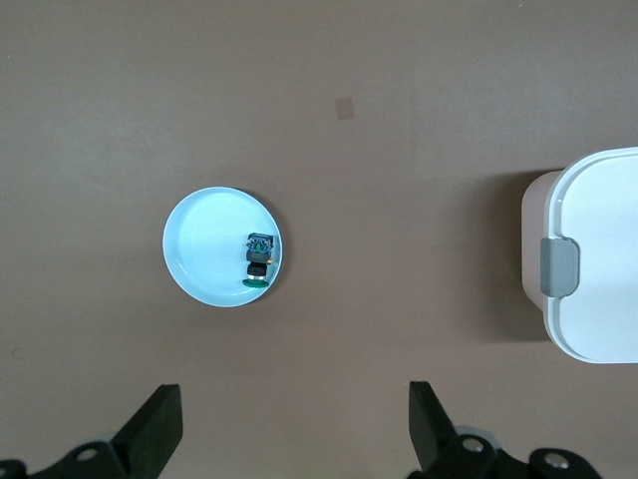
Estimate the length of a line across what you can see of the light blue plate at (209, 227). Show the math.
Actual size ≈ 18.4 cm
Edges: (181, 287), (262, 206)
Apparent size = √((262 − 181)² + (287 − 206)²) = 115 px
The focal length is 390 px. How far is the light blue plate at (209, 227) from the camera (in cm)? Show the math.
Distance = focal length × actual size / apparent size = 390 × 18.4 / 115 = 62.4 cm
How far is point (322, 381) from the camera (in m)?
0.629
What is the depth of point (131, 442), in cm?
11.4
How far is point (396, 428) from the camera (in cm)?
63.1
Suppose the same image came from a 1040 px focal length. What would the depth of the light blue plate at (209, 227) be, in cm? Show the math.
Distance = focal length × actual size / apparent size = 1040 × 18.4 / 115 = 166.4 cm
